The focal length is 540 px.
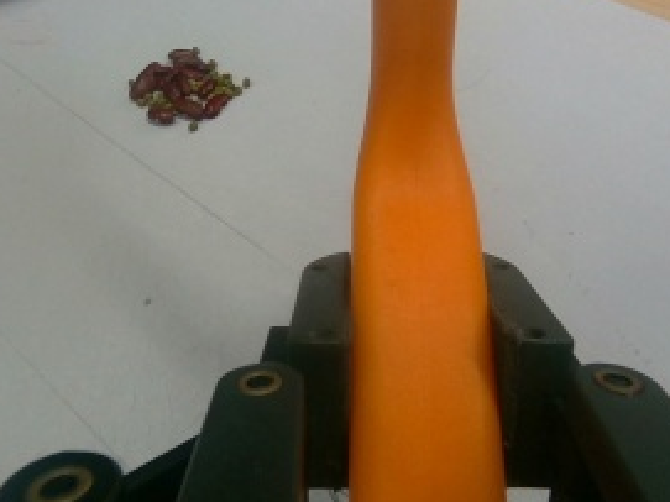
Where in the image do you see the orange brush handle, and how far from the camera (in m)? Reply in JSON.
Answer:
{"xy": [416, 218], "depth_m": 0.096}

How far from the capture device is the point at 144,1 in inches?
13.57

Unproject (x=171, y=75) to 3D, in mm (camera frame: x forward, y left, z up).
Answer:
(293, 87, 94)

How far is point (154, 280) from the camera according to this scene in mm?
219

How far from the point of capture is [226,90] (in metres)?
0.290

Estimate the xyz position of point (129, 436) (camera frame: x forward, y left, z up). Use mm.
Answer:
(182, 69, -63)

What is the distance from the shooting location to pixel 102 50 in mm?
314

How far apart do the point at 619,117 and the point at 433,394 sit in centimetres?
26.1

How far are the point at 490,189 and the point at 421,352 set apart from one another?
0.604ft

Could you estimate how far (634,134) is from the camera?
0.895 ft

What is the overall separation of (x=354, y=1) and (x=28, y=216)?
9.19 inches

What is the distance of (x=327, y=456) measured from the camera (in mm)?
79

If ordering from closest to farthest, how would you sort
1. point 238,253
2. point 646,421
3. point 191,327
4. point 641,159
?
point 646,421 → point 191,327 → point 238,253 → point 641,159

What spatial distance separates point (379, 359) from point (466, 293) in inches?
0.73

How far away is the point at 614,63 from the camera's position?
1.014 ft

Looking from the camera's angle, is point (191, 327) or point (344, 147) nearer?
point (191, 327)

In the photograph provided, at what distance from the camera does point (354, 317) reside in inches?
3.49

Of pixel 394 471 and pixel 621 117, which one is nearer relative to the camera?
pixel 394 471
